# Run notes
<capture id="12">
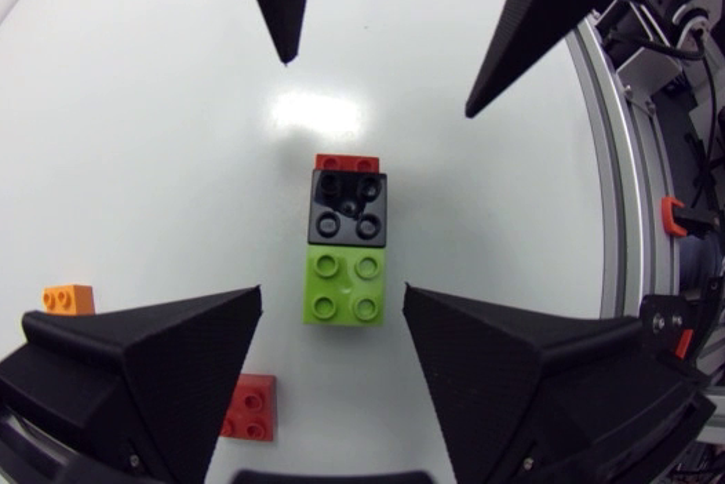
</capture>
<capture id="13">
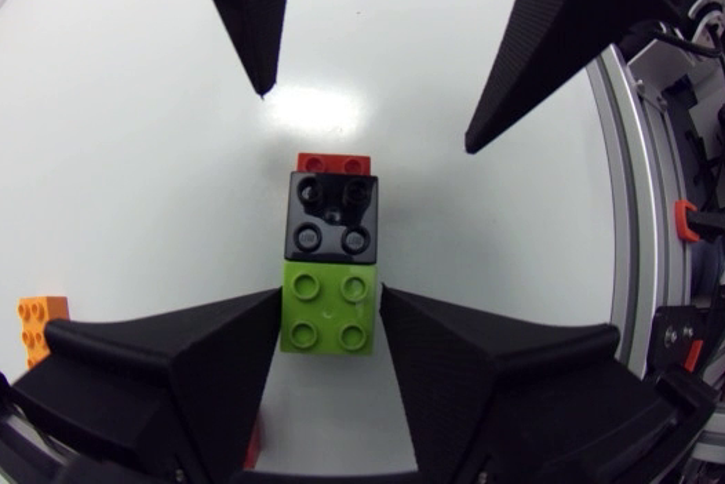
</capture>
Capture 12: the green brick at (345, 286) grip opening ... 0.031 metres
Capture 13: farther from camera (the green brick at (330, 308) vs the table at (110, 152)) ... The table
